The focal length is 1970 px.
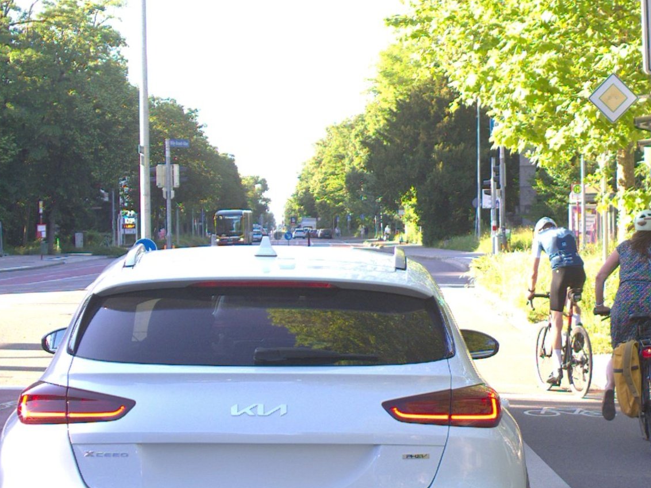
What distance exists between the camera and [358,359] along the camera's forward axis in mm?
6192

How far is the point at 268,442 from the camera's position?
6.04 m

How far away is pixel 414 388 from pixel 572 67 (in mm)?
17491

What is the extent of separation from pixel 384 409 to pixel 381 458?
0.53ft

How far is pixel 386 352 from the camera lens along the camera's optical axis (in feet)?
20.4

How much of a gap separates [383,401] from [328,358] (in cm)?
22

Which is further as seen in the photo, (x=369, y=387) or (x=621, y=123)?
(x=621, y=123)

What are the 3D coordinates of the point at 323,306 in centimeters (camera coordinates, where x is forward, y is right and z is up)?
(645, -1, -20)

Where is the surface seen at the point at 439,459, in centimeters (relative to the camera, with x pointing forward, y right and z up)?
(610, 35, -67)

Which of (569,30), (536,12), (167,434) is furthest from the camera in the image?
(536,12)

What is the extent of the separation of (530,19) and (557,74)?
351 cm

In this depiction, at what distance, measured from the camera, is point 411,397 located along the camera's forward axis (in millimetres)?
6193

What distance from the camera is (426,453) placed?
6.12 m

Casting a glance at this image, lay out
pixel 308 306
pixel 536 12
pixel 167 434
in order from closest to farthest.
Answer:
1. pixel 167 434
2. pixel 308 306
3. pixel 536 12

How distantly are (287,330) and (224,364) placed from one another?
0.24 m

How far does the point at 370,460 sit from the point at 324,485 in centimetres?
16

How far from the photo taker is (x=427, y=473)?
20.0 feet

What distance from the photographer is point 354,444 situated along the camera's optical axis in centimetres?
603

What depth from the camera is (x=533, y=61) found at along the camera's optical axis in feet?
77.6

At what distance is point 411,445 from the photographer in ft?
19.9

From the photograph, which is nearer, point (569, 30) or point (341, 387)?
point (341, 387)

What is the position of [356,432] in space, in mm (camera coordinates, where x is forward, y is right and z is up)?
(6093, 96, -580)
